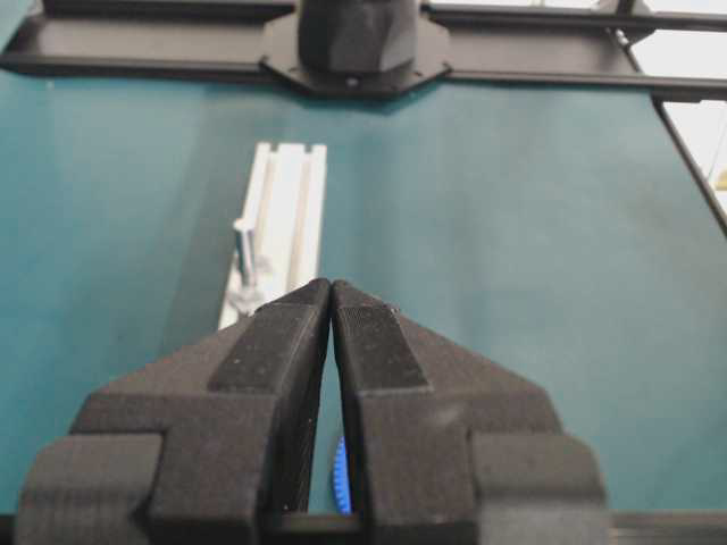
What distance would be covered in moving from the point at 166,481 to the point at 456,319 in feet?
1.577

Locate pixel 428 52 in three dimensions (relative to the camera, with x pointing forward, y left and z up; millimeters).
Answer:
(810, -88, 241)

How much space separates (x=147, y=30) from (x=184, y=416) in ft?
2.754

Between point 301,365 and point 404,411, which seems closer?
point 404,411

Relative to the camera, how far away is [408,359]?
0.358 ft

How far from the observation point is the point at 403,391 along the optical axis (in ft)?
0.320

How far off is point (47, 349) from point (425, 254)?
0.985 feet

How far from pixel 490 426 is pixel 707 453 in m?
0.427

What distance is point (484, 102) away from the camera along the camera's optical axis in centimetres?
80.5

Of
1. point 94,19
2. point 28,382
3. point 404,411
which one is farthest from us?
point 94,19

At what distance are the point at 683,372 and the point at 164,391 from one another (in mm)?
493

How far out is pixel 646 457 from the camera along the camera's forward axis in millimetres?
449

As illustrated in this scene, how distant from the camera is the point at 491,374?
0.337 feet

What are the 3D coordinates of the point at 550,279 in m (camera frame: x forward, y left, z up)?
(0.587, -0.163, -0.010)

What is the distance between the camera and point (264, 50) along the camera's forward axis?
0.789 metres

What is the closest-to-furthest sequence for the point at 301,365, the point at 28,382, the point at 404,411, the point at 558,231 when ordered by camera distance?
the point at 404,411 < the point at 301,365 < the point at 28,382 < the point at 558,231

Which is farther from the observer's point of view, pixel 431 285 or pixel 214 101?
pixel 214 101

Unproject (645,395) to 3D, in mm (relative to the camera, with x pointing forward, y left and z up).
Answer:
(492, -201, -87)

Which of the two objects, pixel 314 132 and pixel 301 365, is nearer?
pixel 301 365

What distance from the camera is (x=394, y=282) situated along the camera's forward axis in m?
0.578

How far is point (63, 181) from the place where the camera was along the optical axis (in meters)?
0.657

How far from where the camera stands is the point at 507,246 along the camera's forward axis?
0.618 m
